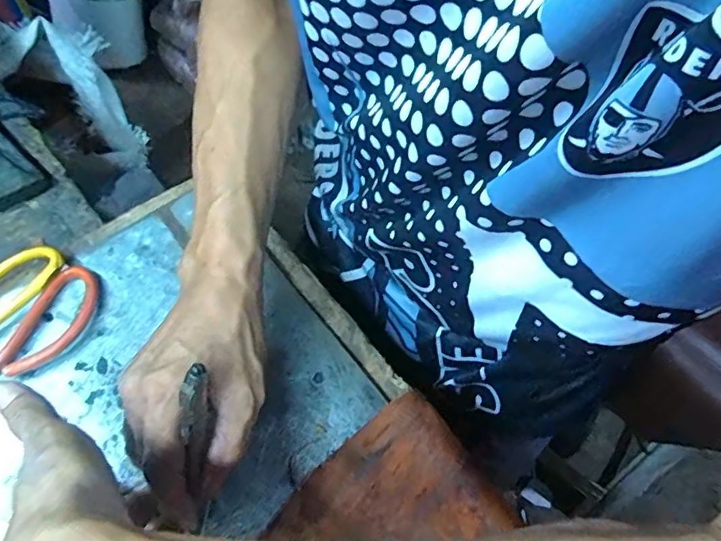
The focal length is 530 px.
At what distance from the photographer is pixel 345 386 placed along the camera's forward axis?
378 mm

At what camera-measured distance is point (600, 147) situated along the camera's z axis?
18.0cm

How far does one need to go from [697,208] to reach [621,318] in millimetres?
79

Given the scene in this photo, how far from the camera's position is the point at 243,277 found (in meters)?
0.32

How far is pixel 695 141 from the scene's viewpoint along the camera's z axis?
0.563 feet

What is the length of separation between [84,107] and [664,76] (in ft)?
3.09

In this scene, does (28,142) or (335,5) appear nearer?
(335,5)

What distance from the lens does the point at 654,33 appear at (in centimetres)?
16.8

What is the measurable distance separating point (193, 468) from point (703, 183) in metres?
0.28

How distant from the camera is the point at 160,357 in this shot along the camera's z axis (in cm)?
28.8

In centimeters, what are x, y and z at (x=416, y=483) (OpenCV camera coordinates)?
(3.6, 13.9, 34.3)

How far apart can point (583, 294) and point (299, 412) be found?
212 millimetres

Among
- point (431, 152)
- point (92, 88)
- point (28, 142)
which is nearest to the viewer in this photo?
point (431, 152)

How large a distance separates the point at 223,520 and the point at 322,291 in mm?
177

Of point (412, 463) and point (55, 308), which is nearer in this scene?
point (412, 463)

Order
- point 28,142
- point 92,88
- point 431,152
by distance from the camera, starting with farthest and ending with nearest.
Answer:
point 92,88 > point 28,142 > point 431,152

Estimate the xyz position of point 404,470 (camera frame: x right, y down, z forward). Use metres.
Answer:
(0.029, 0.132, 0.346)

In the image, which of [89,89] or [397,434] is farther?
[89,89]

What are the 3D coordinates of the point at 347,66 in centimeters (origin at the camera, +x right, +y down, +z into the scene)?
(-0.7, -11.5, 29.6)

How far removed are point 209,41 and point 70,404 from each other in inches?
10.47

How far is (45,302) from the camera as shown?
398 mm

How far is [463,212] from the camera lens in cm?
26.0

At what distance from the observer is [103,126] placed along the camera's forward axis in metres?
0.87
